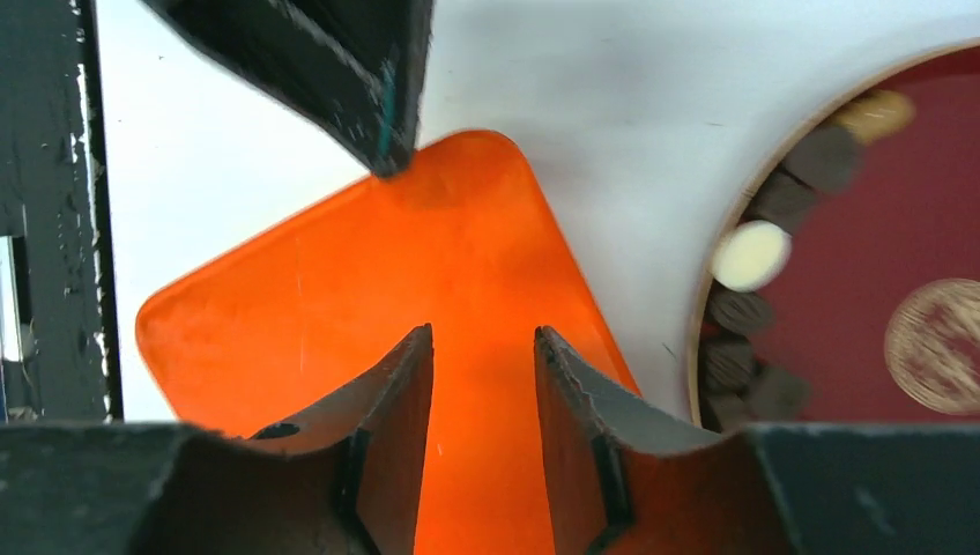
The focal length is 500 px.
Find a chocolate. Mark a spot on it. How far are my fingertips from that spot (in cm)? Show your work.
Where the fingertips would meet: pixel (482, 335), depth: about 15.0 cm
Chocolate: pixel (822, 161), depth: about 24.0 cm
Ahead = object depth - fingertip depth = 24.0 - 15.0 = 9.0 cm
Right of the fingertips: about 16.3 cm
Down from the fingertips: about -7.4 cm
Straight-line distance = sqrt(ahead^2 + right^2 + down^2) = sqrt(9.0^2 + 16.3^2 + (-7.4)^2) = 20.0 cm
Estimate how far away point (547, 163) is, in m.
0.262
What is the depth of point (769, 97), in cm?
25.7
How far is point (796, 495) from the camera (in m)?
0.031
